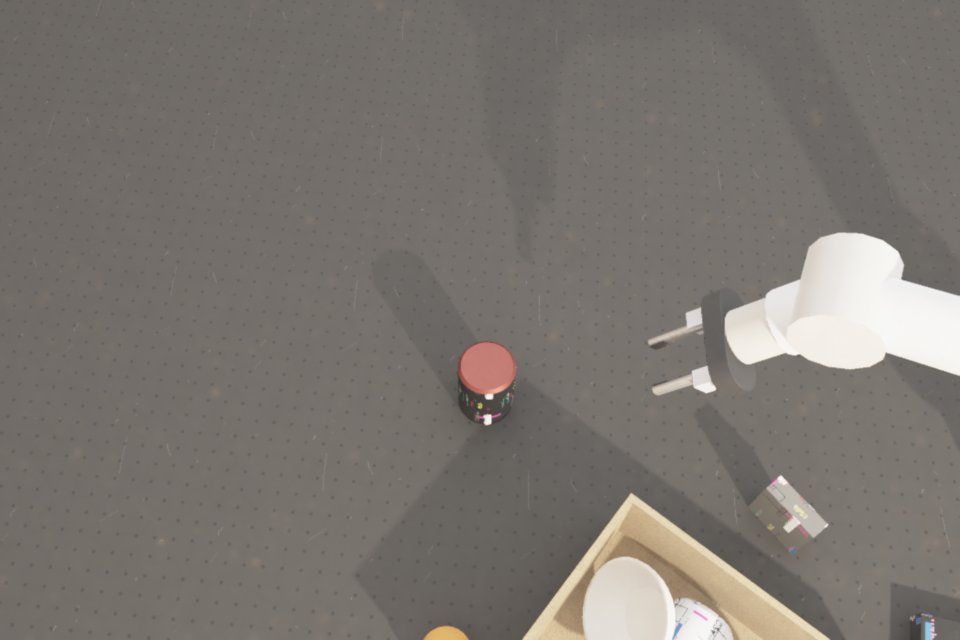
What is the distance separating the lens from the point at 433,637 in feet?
3.378

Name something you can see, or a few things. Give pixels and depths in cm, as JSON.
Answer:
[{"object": "box", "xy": [787, 515], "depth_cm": 108.2}]

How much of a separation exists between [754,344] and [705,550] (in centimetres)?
24.1

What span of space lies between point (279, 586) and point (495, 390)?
1.177 feet

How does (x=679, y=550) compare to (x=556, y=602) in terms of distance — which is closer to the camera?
(x=556, y=602)

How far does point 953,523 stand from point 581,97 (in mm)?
837

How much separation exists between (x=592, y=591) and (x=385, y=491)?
11.54 inches

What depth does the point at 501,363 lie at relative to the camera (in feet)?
3.704

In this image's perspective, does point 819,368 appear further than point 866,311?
Yes

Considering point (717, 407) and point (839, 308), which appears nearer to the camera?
point (839, 308)

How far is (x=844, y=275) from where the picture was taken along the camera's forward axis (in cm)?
89.1

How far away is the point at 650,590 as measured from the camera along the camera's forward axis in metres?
1.033

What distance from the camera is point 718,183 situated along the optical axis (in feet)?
4.605

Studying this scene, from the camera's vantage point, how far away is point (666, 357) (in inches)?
49.55

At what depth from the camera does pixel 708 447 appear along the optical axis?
47.09 inches

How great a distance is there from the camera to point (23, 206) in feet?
4.481

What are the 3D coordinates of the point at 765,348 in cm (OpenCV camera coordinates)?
(30.8, 3.1, 96.5)

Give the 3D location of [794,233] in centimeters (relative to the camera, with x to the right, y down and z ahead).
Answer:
(47.8, -13.1, 136.1)
